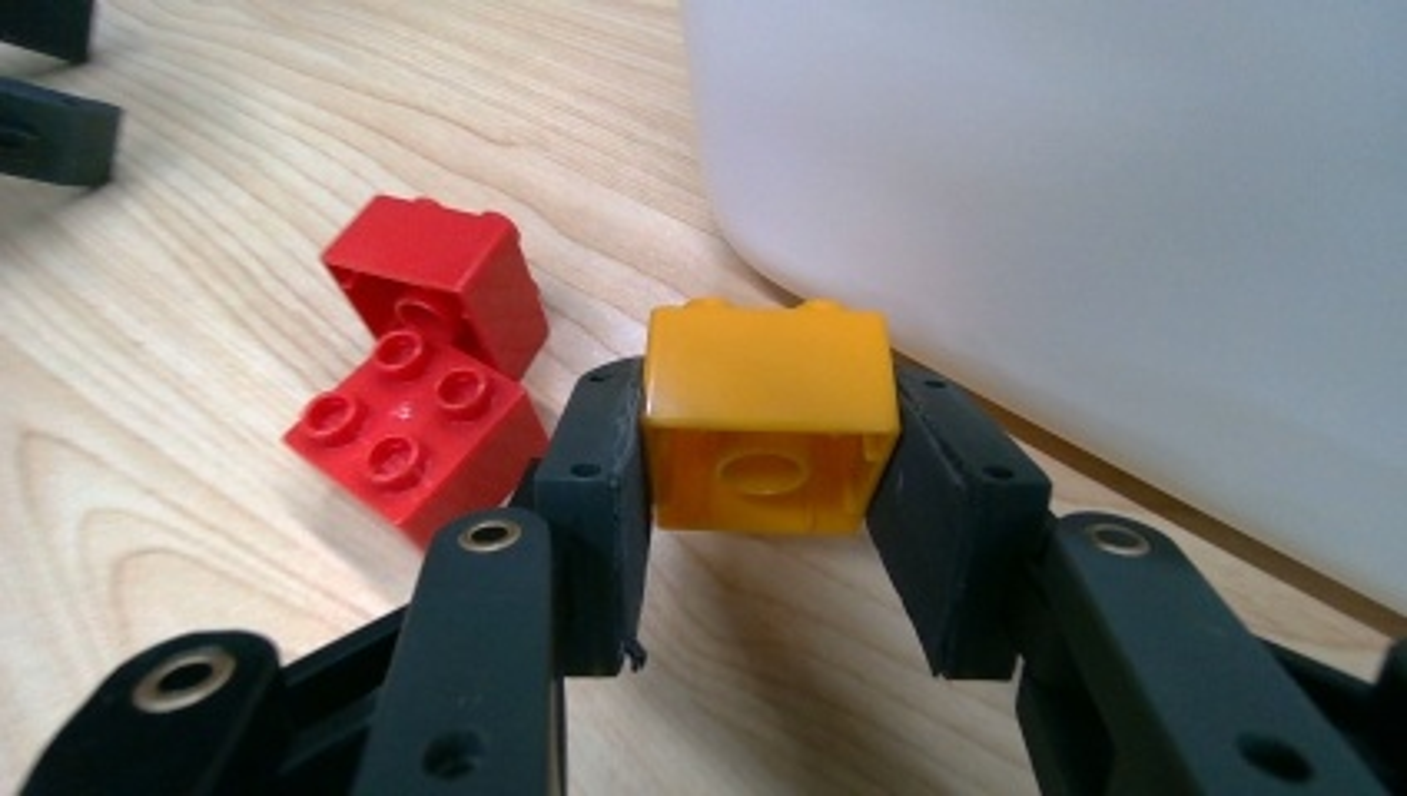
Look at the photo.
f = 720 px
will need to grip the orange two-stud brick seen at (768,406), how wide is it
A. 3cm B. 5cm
A. 3cm
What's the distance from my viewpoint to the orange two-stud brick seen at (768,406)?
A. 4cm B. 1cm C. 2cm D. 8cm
D. 8cm
